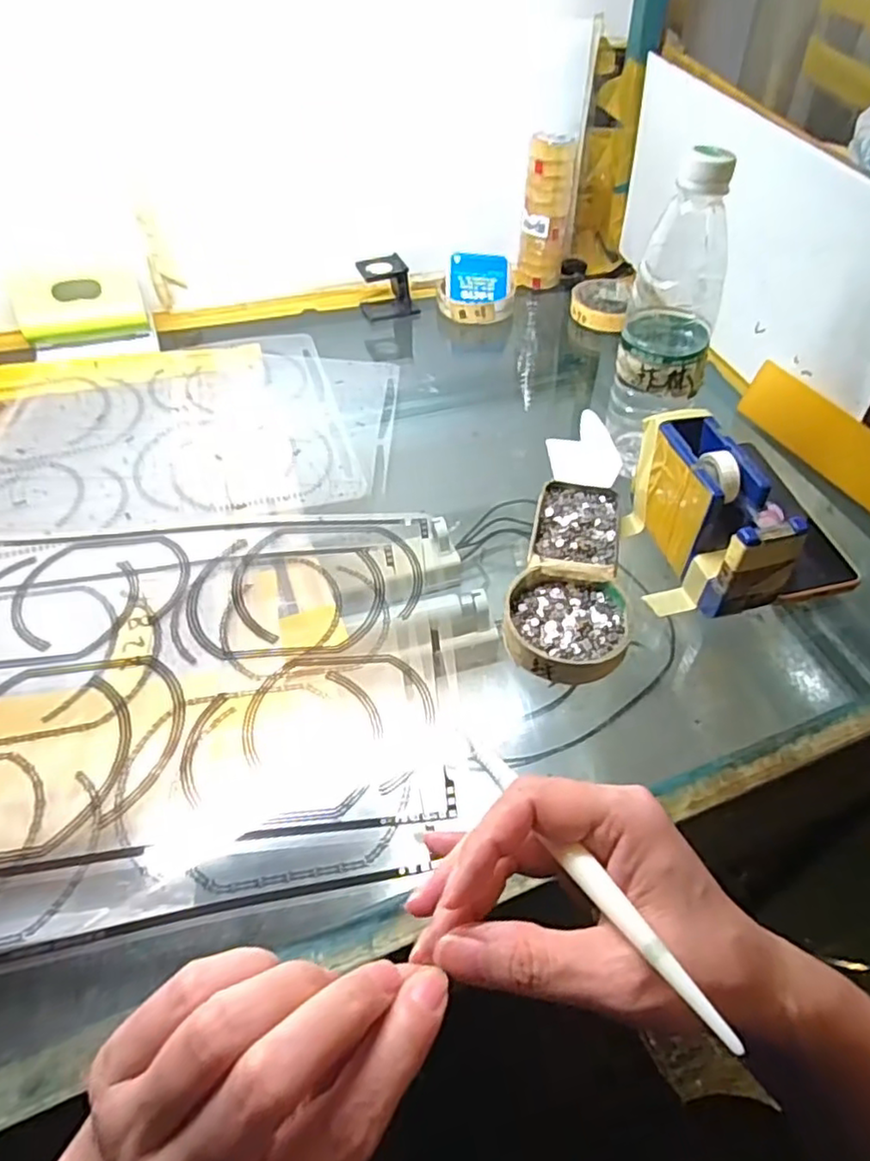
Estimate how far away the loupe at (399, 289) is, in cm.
68.4
